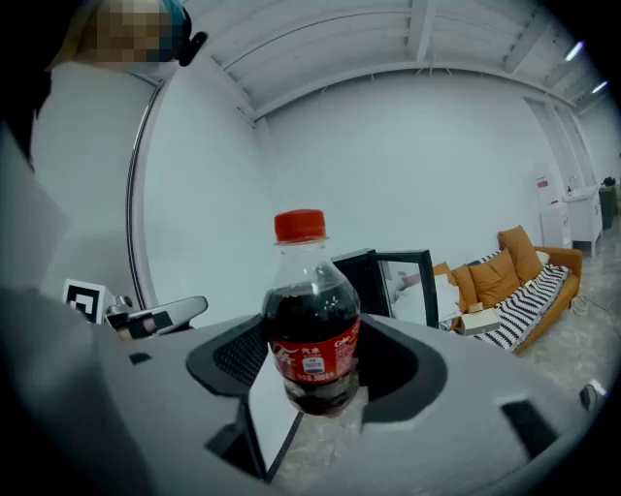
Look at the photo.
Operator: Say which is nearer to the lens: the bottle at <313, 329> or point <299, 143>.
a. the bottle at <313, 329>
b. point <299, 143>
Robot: a
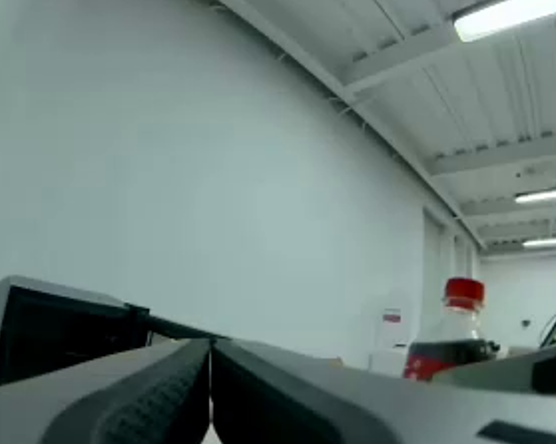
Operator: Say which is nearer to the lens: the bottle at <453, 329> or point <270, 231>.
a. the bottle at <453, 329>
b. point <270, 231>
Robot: a
